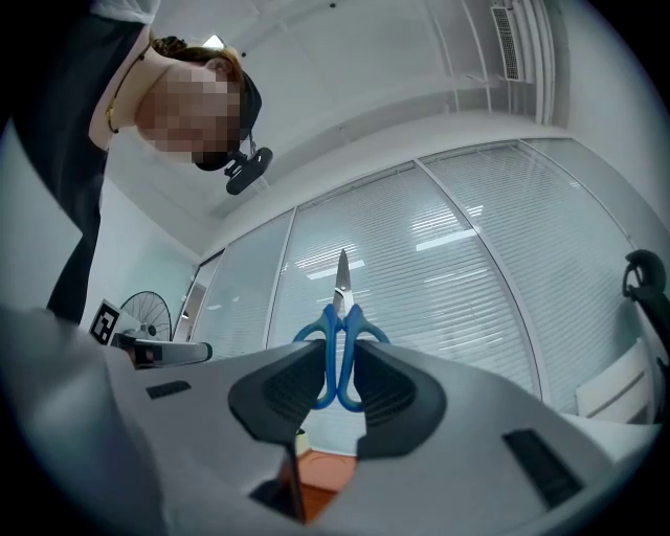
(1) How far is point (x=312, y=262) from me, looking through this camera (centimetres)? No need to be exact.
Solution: About 90 cm
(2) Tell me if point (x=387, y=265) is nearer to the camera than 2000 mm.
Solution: Yes
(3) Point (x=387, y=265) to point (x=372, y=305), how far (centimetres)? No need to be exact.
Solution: About 19 cm
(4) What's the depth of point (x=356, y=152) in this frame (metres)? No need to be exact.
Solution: About 1.44 m
